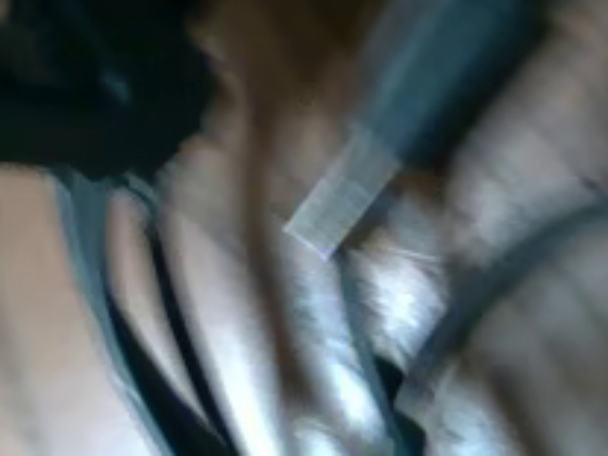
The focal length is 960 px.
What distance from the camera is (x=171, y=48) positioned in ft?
0.370

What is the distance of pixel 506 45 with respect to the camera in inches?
5.12

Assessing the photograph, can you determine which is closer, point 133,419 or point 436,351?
point 436,351

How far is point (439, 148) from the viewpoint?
13.6cm

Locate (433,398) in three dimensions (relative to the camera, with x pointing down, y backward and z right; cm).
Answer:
(2.5, -13.7, 1.8)

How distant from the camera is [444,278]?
0.136 m

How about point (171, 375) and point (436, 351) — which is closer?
point (436, 351)

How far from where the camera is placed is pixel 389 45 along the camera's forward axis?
0.452 feet

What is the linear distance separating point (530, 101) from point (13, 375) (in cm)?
10.5

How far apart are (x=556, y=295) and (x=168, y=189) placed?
6.4 centimetres

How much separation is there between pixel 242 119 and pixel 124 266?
3.3 cm

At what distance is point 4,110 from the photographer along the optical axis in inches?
4.16

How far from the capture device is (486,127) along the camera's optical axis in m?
0.133

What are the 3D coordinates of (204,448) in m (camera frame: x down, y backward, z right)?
(0.036, -0.152, -0.016)

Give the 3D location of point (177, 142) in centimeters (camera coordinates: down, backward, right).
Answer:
(-1.0, -12.0, -1.6)

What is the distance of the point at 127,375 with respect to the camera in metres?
0.154

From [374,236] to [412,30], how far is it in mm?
29

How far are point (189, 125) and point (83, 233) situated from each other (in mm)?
48

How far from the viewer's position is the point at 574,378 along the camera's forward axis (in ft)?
0.422

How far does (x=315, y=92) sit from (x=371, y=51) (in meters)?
0.010
